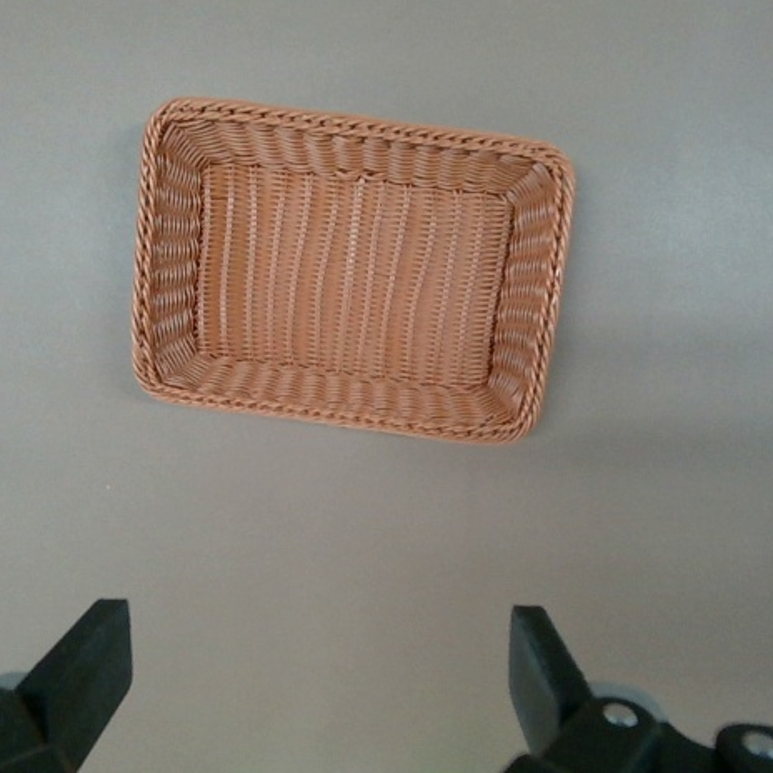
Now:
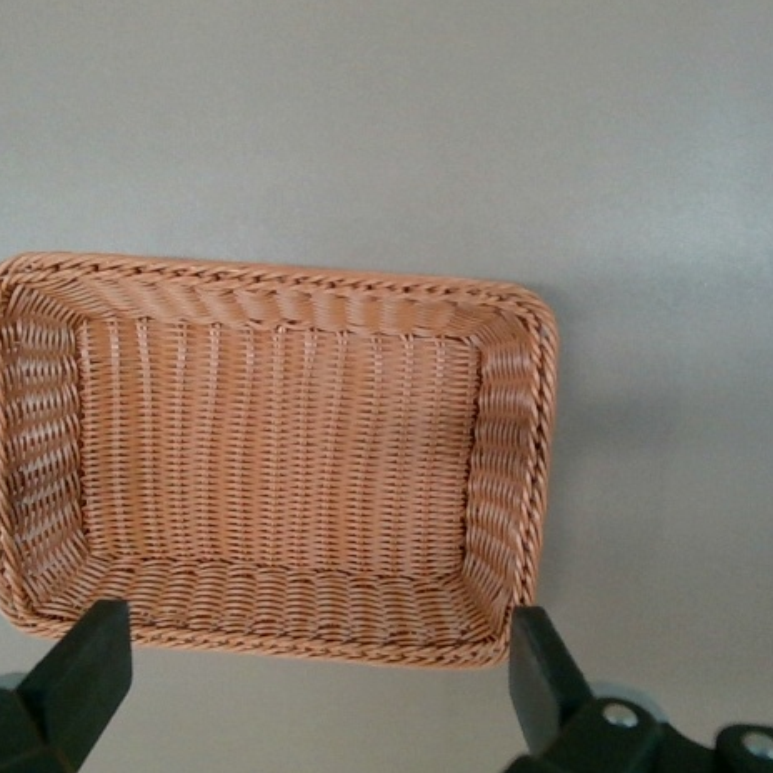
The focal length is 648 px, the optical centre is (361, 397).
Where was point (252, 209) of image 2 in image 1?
[344, 83]
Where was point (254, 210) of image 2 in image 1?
[345, 85]
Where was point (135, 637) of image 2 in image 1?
[235, 405]
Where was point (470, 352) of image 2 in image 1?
[506, 206]
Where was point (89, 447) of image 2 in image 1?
[203, 266]
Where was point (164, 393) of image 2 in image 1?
[265, 226]
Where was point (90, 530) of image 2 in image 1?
[199, 334]
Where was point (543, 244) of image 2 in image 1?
[568, 123]
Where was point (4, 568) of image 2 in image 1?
[142, 344]
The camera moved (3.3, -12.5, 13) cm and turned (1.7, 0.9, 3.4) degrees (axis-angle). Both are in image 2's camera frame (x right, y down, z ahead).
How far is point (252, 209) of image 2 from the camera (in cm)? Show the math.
Match in image 1: (344, 83)
Lens distortion: small
Without the rotation = (344, 83) rotated by (-1.7, -0.9, -3.4) degrees = (316, 108)
Disparity in y = 108 - 209 = -101 px
Pixels from centre = 108 - 397 = -289 px
Depth = (focal length · move down - pixels from centre · move ahead) / disparity = (648 · (-12.5) - (-289) · 13) / (-101) = (-8100 - (-3757)) / (-101) = -4343 / (-101) = 43.0 cm
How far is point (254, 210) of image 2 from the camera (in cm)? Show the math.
Match in image 1: (345, 85)
Lens distortion: small
Without the rotation = (345, 85) rotated by (-1.7, -0.9, -3.4) degrees = (317, 110)
Disparity in y = 110 - 210 = -100 px
Pixels from centre = 110 - 397 = -287 px
Depth = (focal length · move down - pixels from centre · move ahead) / disparity = (648 · (-12.5) - (-287) · 13) / (-100) = (-8100 - (-3731)) / (-100) = -4369 / (-100) = 43.7 cm
